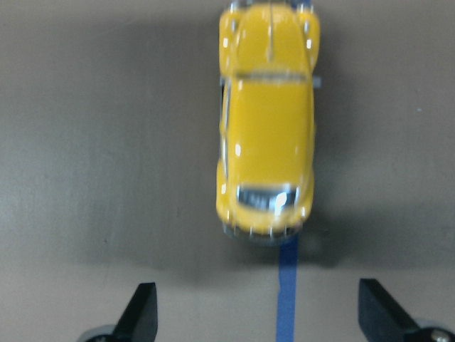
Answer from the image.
Q: If the end effector should aim straight at the car, what in-plane move is needed? I need it in metres. Positive means left and up.
A: (-0.005, 0.075)
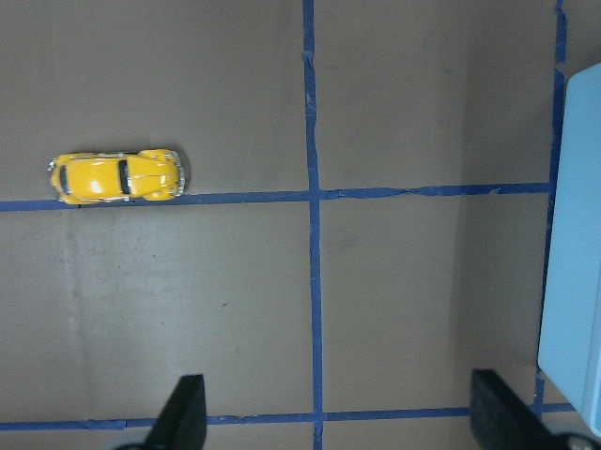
Q: If the end effector should aim straight at the car, what in-plane move is needed? I need it in metres. Count left and up as positive.
A: (0.182, 0.079)
